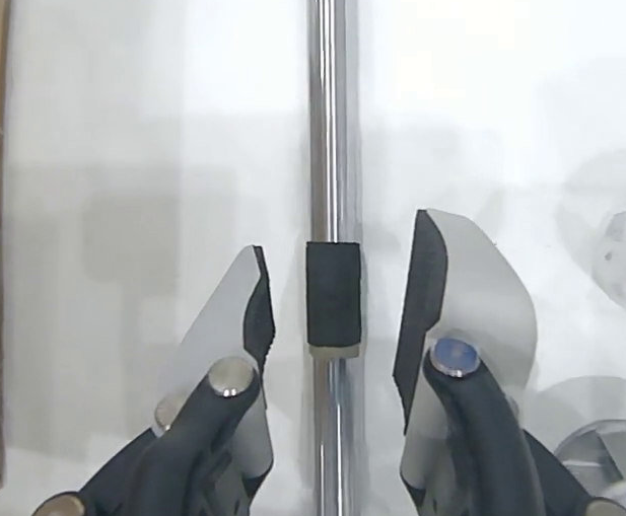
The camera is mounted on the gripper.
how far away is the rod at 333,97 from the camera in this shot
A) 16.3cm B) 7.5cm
A)
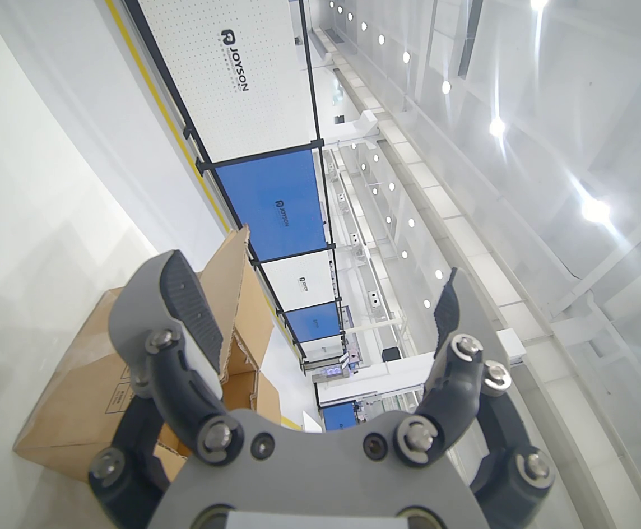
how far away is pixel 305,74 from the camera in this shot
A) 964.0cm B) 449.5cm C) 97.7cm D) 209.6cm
D)
